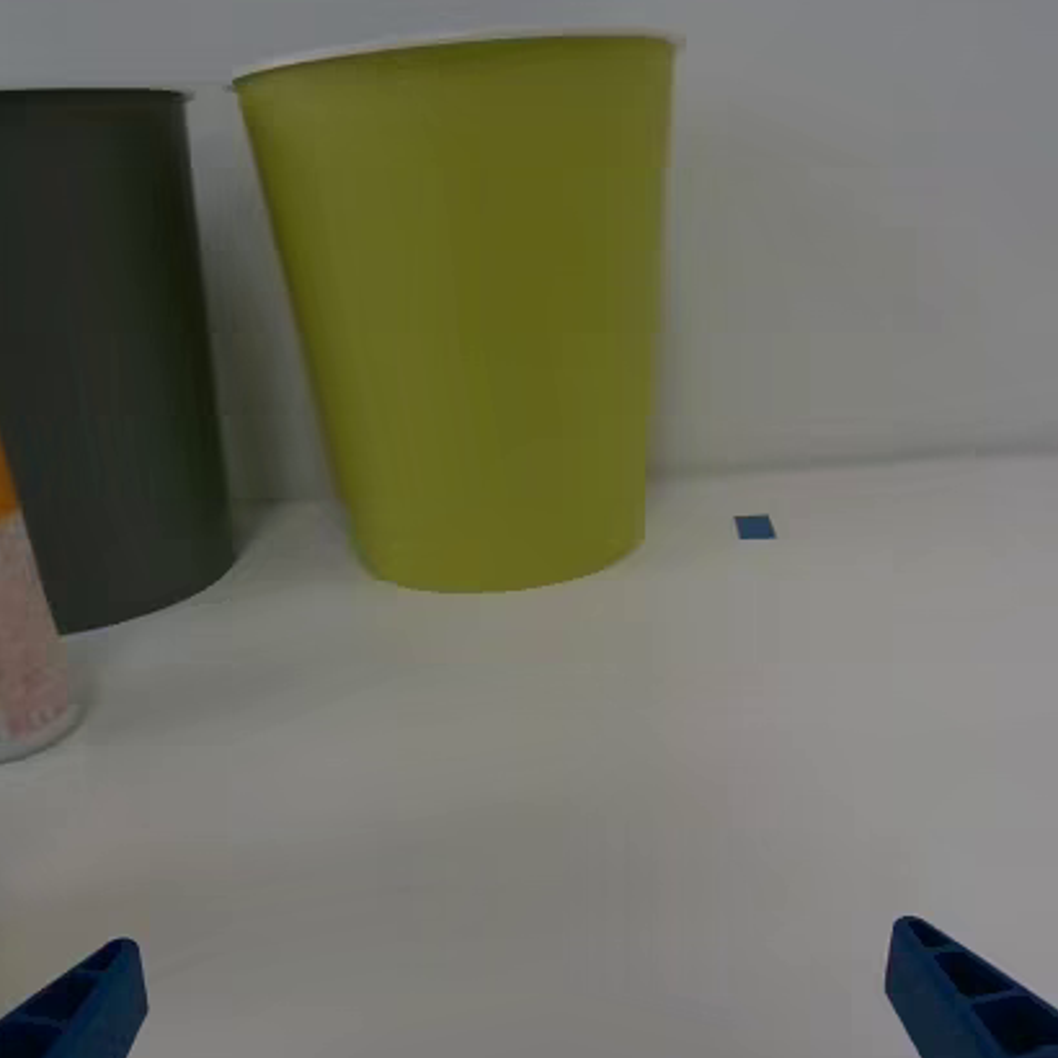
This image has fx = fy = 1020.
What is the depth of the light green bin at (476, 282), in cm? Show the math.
Actual span ≈ 22.8 cm
Edge pixels: (452, 43), (492, 589)
Span in the image = √((492 - 452)² + (589 - 43)²) = 547 px
Distance from the camera = focal length · actual span / span in the image = 1020 · 22.8 / 547 = 42.5 cm
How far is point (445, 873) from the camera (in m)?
0.30
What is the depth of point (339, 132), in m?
0.40
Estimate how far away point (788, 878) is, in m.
0.29
